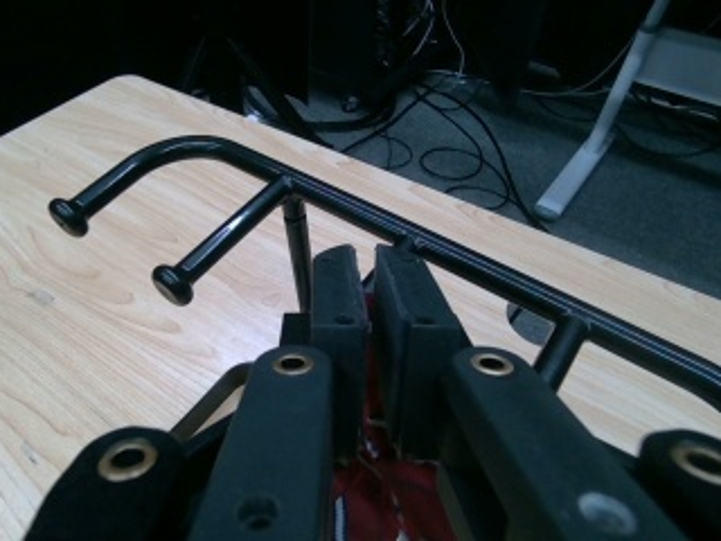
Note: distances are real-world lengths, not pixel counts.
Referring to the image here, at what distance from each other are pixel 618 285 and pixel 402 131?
1.332 metres

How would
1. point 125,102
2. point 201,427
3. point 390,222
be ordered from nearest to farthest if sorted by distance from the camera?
1. point 390,222
2. point 201,427
3. point 125,102

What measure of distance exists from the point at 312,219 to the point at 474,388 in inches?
14.09

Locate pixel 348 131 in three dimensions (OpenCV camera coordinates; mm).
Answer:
(-43, -457, 1618)

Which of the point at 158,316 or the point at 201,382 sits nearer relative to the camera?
the point at 201,382

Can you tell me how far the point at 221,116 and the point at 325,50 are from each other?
1.211 metres

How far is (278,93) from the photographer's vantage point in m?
1.408

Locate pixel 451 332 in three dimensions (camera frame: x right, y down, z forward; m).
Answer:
(0.014, 0.010, 0.079)

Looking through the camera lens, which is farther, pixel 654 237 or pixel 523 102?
pixel 523 102

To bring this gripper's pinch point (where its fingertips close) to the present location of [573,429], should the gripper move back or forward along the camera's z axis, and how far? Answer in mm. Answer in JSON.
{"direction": "back", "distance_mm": 53}

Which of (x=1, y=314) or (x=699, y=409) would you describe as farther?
(x=1, y=314)

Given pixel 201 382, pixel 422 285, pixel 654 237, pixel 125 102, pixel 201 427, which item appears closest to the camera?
pixel 422 285

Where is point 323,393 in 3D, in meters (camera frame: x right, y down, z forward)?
(-0.005, 0.017, 0.066)

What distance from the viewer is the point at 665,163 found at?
60.30 inches

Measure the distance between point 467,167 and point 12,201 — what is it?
1.279 m

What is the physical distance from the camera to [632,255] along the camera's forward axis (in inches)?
50.28

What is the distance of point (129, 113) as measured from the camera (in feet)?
1.716

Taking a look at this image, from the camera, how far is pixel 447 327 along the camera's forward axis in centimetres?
7.9

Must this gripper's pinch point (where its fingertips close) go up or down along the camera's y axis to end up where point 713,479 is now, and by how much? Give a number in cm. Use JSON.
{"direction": "down", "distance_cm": 1.6}

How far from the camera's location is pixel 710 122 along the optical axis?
5.501 ft

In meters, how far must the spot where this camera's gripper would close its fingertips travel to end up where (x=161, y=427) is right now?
0.233

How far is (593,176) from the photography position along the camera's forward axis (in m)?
1.479

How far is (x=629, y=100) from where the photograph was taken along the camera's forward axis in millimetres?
1743

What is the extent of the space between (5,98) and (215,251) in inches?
43.36

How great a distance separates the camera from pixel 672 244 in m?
1.309

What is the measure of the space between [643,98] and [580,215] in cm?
66.2

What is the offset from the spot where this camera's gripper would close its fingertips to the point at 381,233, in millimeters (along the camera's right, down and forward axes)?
(5, -17, 25)
